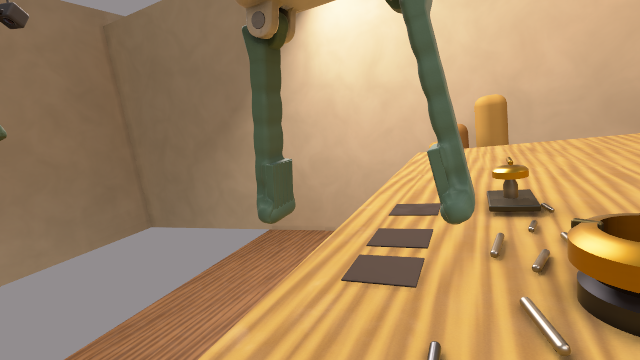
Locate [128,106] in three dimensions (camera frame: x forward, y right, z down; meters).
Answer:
(4.193, -2.518, -0.967)

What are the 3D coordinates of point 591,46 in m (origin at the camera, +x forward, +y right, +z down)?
(2.140, 1.822, -0.896)

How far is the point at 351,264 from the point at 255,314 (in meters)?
0.18

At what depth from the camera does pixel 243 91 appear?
133.32 inches

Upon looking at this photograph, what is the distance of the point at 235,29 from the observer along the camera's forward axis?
10.709 ft

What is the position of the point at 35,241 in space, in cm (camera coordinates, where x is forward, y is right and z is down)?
(334.0, -298.0, 64.4)

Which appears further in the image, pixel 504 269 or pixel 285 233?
pixel 285 233

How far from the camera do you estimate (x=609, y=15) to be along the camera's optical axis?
207.1 centimetres

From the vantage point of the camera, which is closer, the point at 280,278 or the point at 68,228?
the point at 280,278

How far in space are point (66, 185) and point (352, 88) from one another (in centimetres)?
337.4

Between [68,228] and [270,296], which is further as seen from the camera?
[68,228]

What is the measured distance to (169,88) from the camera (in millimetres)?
3820

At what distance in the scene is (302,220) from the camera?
342.6 centimetres

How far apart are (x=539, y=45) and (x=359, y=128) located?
57.15 inches

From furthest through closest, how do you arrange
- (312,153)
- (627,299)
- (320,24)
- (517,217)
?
(312,153)
(320,24)
(517,217)
(627,299)

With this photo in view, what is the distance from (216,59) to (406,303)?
359.0cm

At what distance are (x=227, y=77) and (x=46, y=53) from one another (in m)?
2.04

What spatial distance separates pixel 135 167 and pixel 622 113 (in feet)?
16.66

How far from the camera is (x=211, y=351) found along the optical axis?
0.36m

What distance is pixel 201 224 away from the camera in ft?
13.44

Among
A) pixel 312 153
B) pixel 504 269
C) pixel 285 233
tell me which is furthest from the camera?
pixel 285 233

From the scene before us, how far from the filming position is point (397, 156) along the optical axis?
2.85 meters

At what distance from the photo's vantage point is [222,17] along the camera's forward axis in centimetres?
329.8
